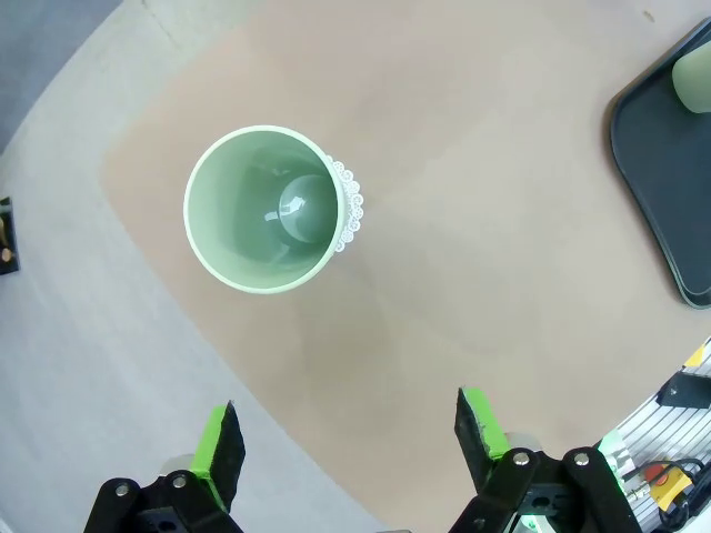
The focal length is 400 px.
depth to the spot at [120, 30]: 44.3 in
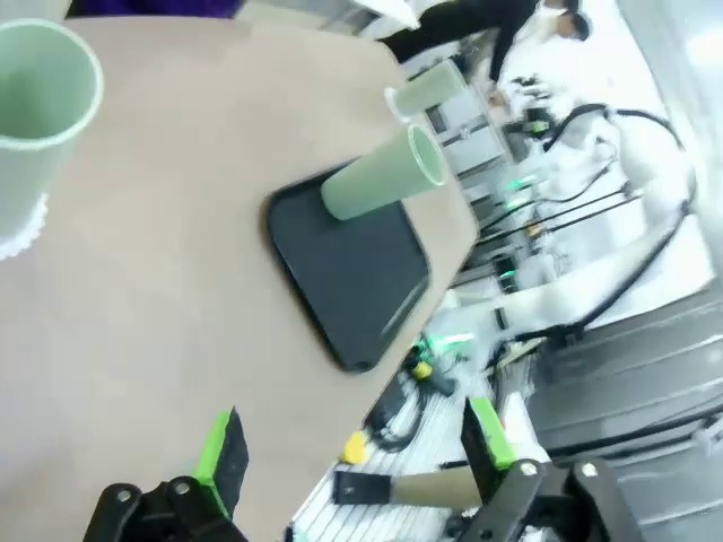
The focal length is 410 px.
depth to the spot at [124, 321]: 11.9 in
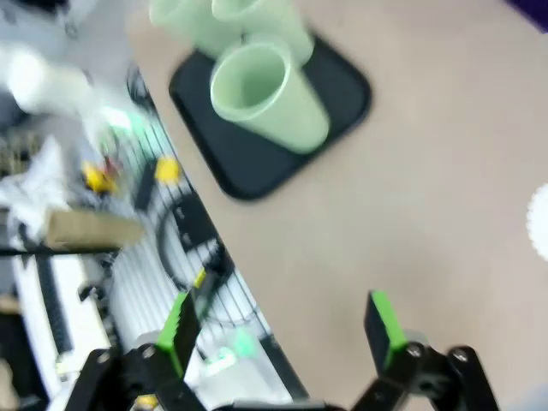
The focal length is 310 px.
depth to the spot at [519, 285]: 11.1 in
